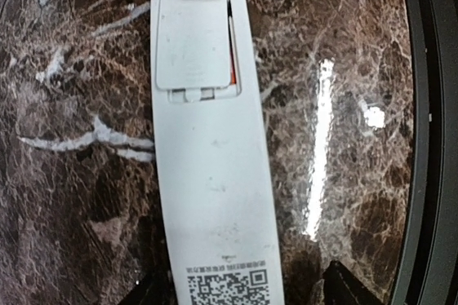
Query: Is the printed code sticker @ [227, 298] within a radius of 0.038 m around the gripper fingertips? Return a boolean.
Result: true
